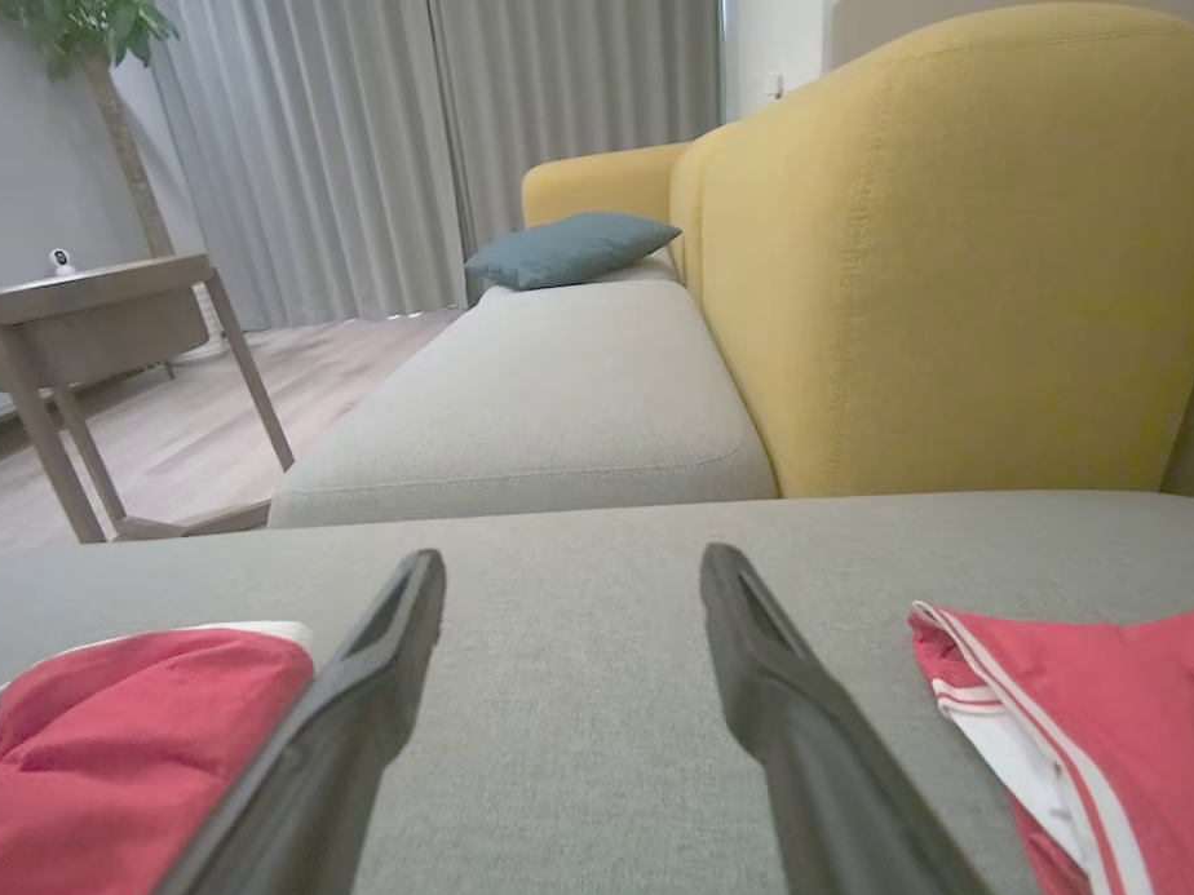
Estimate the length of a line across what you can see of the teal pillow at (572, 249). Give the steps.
Physical size ≈ 52.9 cm
Opposite edges: (482, 276), (665, 223)
Size in the image = √((665 - 482)² + (276 - 223)²) = 191 px
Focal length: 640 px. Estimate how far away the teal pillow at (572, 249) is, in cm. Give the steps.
Distance = focal length · physical size / size in the image = 640 · 52.9 / 191 = 177.3 cm
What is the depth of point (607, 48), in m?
3.164
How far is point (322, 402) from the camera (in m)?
2.292
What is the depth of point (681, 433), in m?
0.672
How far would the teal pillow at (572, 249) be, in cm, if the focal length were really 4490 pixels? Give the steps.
Distance = focal length · physical size / size in the image = 4490 · 52.9 / 191 = 1243.6 cm
